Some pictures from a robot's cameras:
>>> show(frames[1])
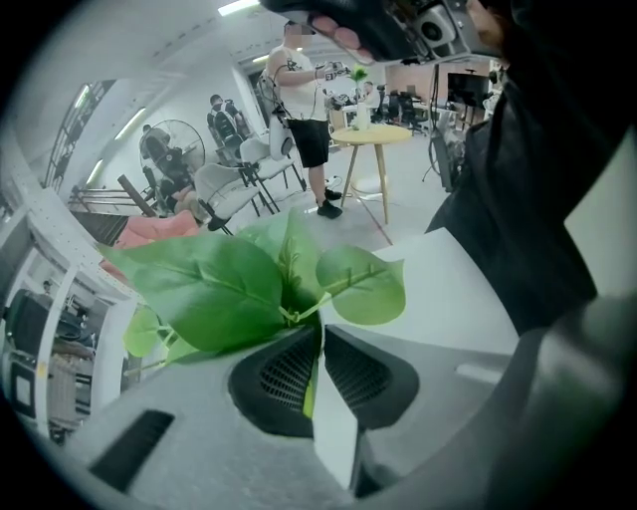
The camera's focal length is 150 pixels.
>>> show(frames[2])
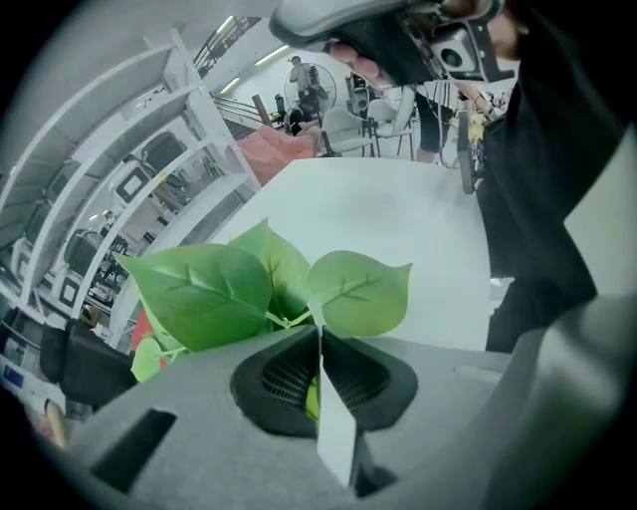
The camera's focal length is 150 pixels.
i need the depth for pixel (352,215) Roughly 0.30 m
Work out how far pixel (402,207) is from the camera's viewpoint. Roughly 0.28 m
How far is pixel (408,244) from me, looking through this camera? Roughly 0.23 m
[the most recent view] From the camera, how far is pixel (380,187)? Roughly 0.33 m
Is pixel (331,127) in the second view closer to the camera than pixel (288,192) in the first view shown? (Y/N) Y
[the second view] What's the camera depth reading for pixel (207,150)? Roughly 1.21 m
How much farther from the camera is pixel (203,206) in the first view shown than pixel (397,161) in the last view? 0.66 m
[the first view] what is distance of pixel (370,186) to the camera Roughly 1.68 m
